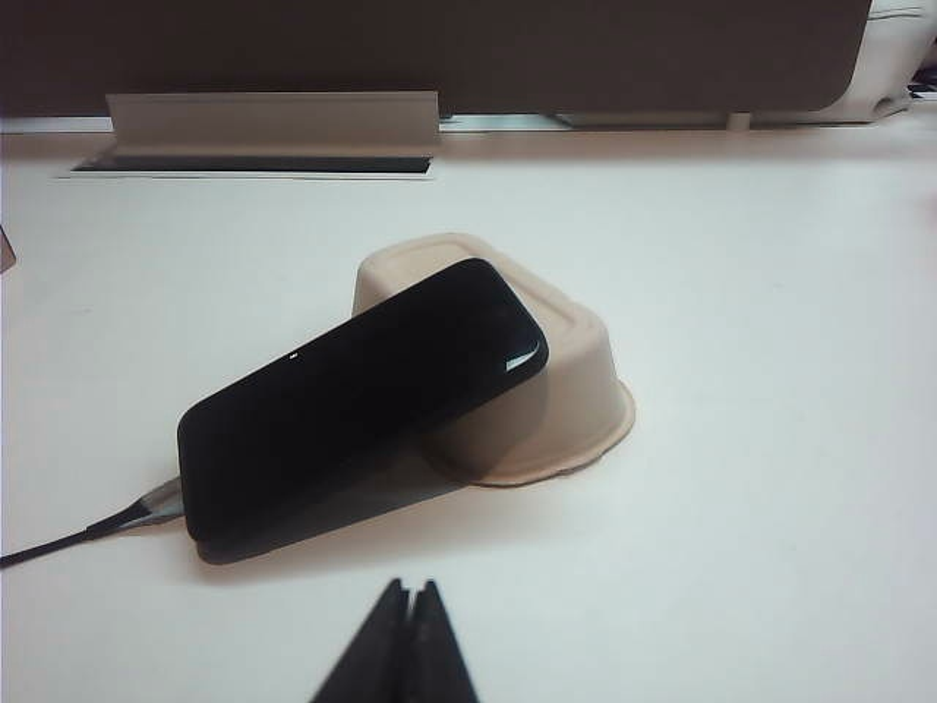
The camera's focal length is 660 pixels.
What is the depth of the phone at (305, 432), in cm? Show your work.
Actual span ≈ 16.2 cm
Opposite edges: (184, 500), (525, 310)
Span in the image = √((525 − 184)² + (500 − 310)²) = 390 px
Depth = focal length × actual span / span in the image = 660 × 16.2 / 390 = 27.4 cm
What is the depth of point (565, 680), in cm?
22.3
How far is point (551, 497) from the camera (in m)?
0.291
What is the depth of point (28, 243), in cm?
54.0
